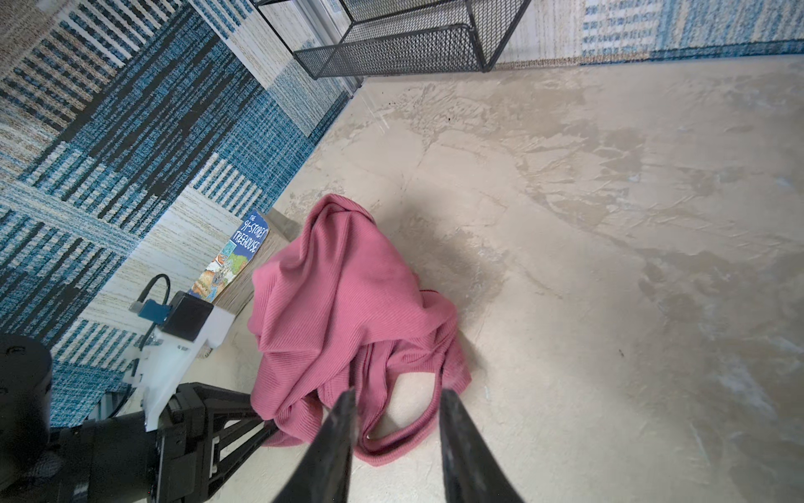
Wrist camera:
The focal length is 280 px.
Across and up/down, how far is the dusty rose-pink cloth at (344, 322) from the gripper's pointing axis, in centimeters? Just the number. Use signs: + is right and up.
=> (-3.8, -5.8)
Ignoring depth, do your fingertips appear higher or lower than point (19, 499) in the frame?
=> higher
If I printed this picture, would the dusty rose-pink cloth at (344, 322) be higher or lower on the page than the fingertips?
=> higher
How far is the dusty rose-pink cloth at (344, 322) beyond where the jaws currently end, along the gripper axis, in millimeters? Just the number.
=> 109
